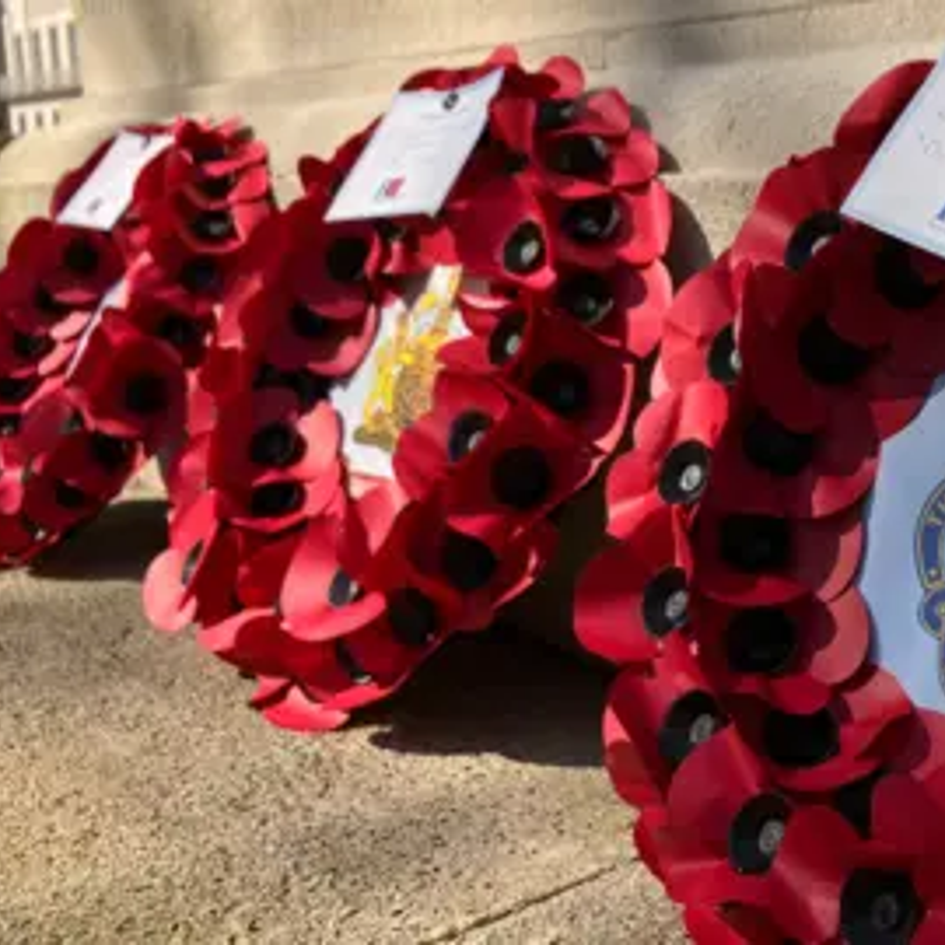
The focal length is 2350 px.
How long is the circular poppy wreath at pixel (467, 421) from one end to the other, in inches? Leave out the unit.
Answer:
15
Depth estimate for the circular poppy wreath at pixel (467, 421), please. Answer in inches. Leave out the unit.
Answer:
51
